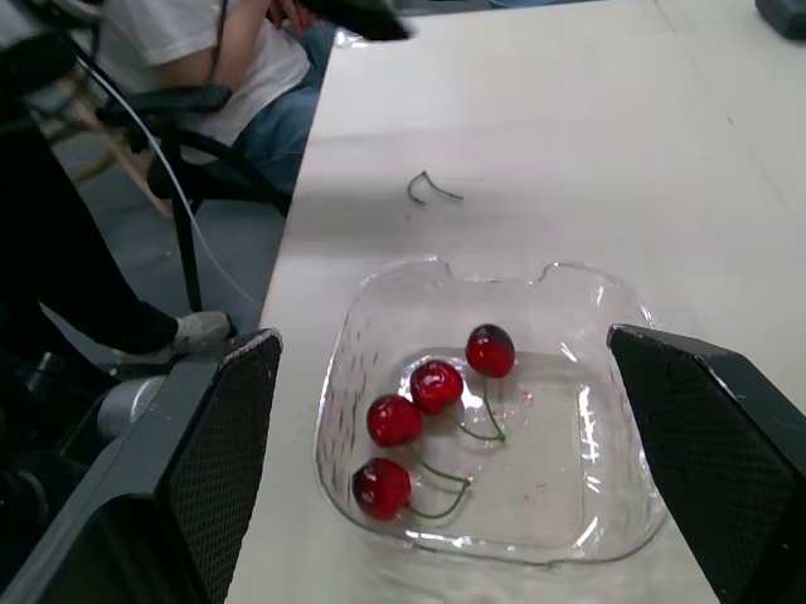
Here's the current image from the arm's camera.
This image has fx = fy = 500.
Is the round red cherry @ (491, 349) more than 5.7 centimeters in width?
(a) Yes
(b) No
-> b
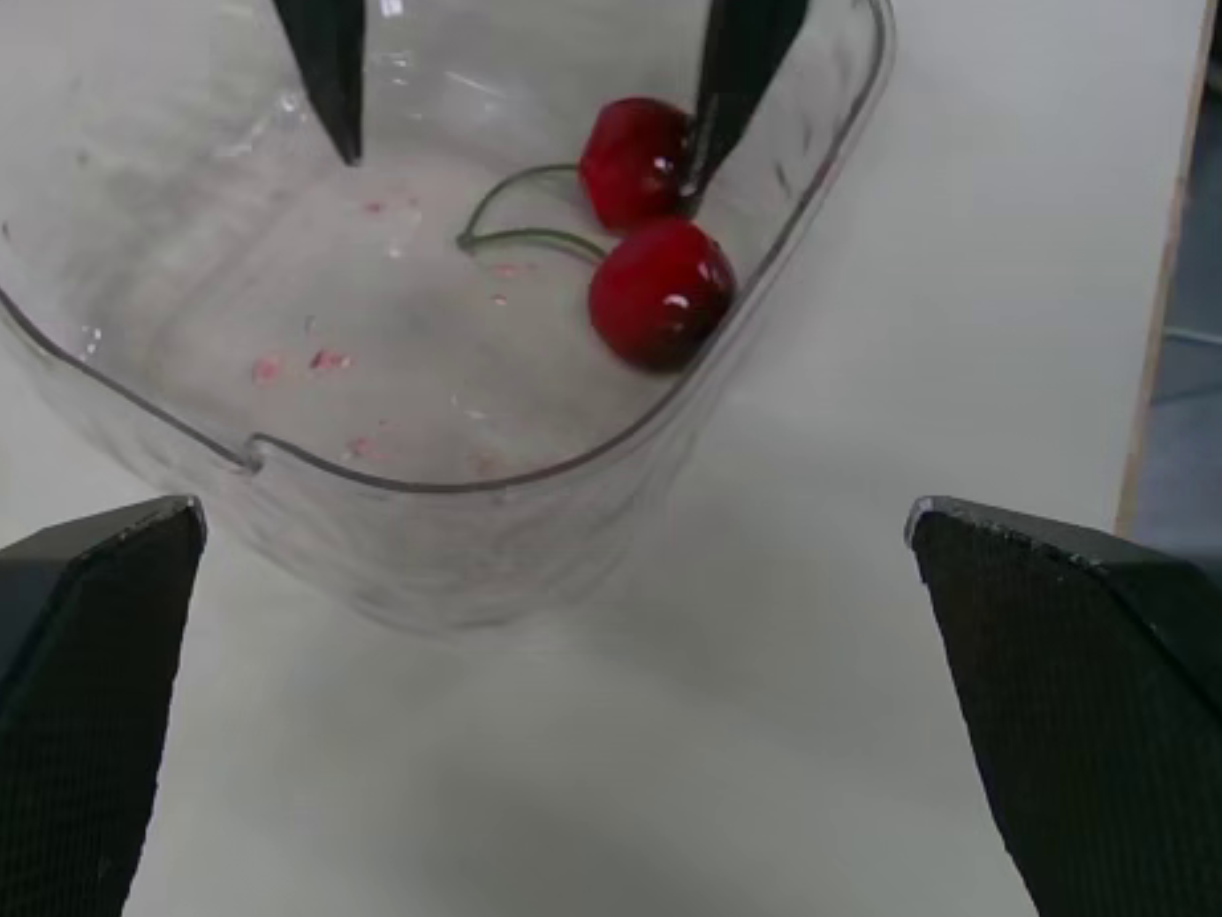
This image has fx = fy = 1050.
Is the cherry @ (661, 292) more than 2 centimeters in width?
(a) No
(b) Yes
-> b
